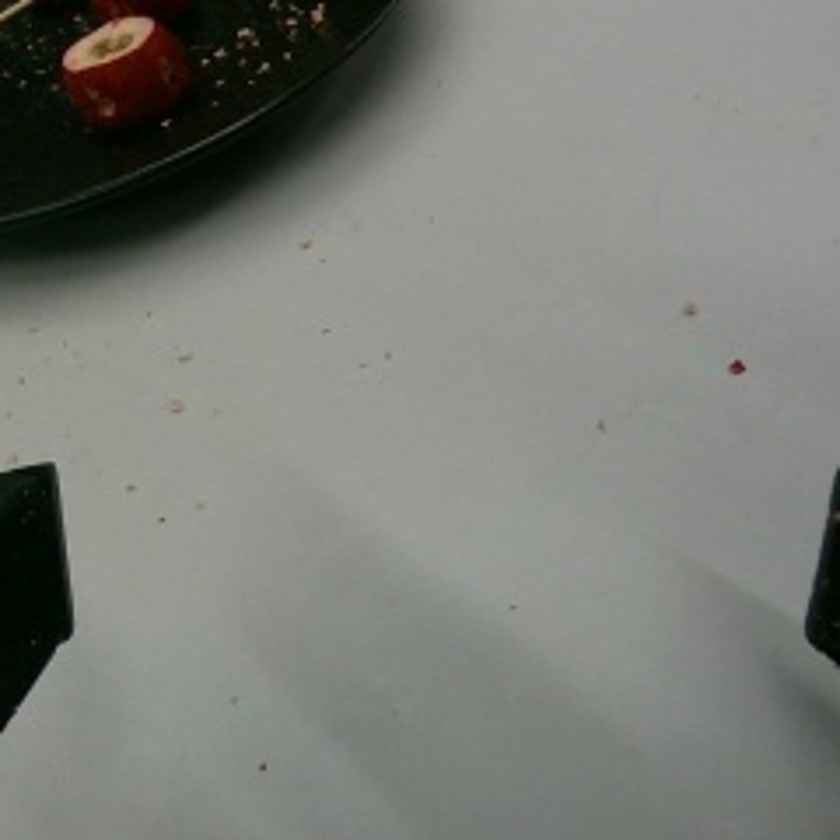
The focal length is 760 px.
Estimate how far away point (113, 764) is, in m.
0.12
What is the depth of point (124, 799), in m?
0.11
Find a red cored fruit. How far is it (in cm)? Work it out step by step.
Location: (127, 75)
Endpoints: (76, 100), (179, 49)
Size in the image = √((179 - 76)² + (100 - 49)²) = 115 px
Actual size ≈ 3.0 cm
Distance from the camera = focal length × actual size / size in the image = 760 × 3.0 / 115 = 19.8 cm
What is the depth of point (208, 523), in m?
0.14
